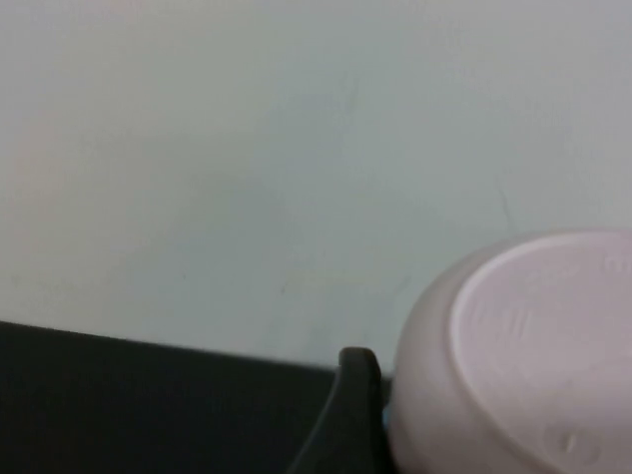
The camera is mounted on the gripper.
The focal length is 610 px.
### What's the distance from my viewpoint to point (208, 303)? (in mm) A rough figure will do. Number only.
729

### how far apart point (212, 354) and point (215, 179)
(in mm) A rough figure will do. Number only.
247

### Is point (215, 179) nearer the camera than point (212, 354), or is it the reverse?
point (215, 179)

